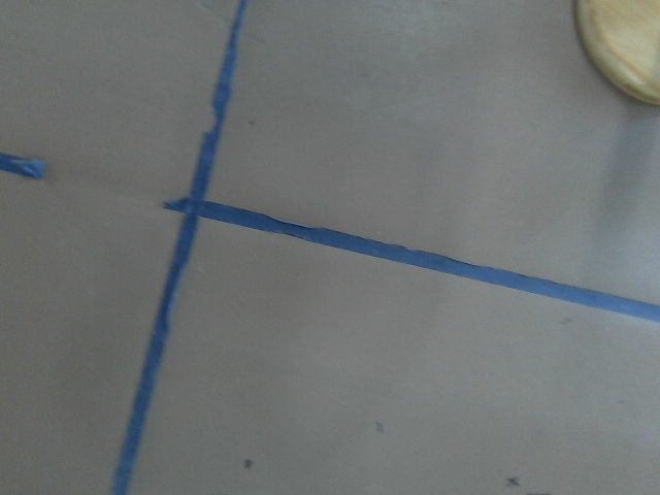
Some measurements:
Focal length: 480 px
(1) How much distance separates the camera from the point at [408, 203]?
A: 22.7 inches B: 44.1 inches C: 11.7 inches
Solution: C
(2) What's the range from the camera to the point at [514, 216]?
A: 5.9 inches B: 11.8 inches C: 23.6 inches D: 47.2 inches
Solution: B
(3) How distant is the point at [70, 414] from the point at [408, 203]?
A: 9.6 inches B: 69.0 inches C: 18.5 inches D: 35.7 inches
Solution: A
(4) 24 inches — is the point at [112, 261] closer than that to the camera?
A: Yes B: No
Solution: A
(5) In this photo, does the point at [376, 136] lie less than 7.2 inches from the point the shot was taken from?
A: Yes B: No
Solution: B
(6) So how far away from us is the point at [555, 126] in this picture?
A: 11.8 inches B: 5.8 inches C: 24.0 inches D: 48.6 inches
Solution: A
(7) I'm checking: the point at [70, 414] further than 7 inches from the camera?
A: Yes B: No
Solution: A
(8) Give me the depth of the point at [79, 410].
A: 3.7 inches B: 6.5 inches C: 11.4 inches D: 2.1 inches
Solution: C
